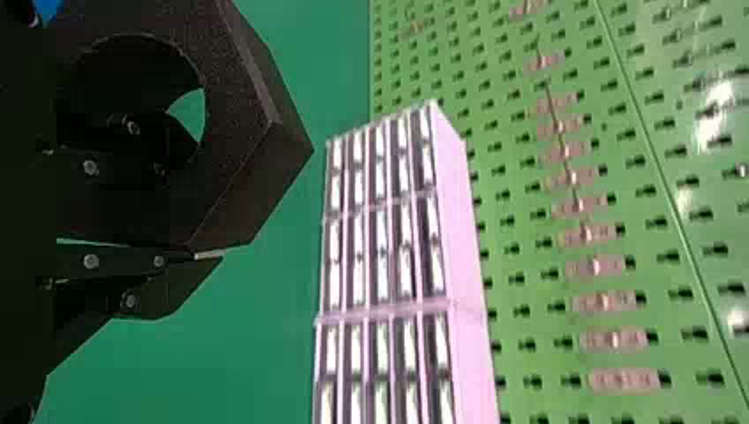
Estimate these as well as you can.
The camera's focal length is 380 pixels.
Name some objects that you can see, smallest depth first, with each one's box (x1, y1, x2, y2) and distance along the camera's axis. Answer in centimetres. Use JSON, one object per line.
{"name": "pink drawer organizer", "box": [313, 101, 500, 424], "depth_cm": 50.3}
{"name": "green metal pegboard", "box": [371, 0, 749, 424], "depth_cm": 55.0}

